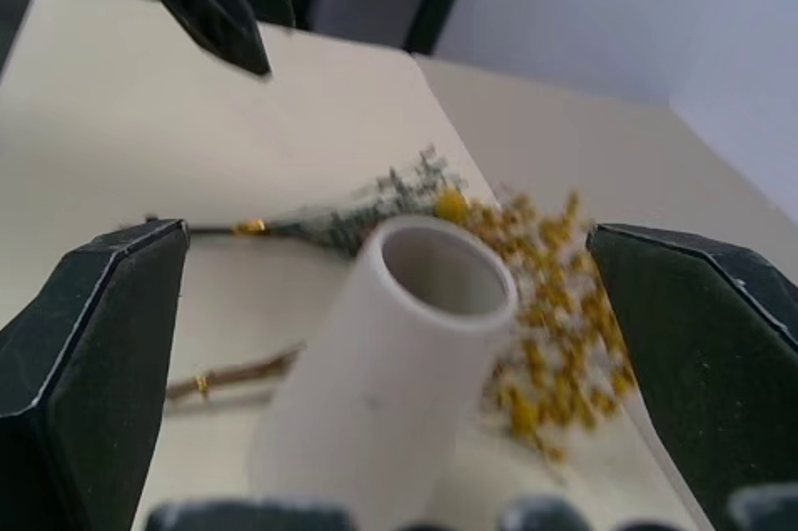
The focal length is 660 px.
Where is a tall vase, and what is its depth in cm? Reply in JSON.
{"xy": [389, 363], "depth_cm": 22.6}
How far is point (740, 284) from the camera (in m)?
0.072
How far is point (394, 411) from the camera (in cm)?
23.6
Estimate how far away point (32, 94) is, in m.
0.489
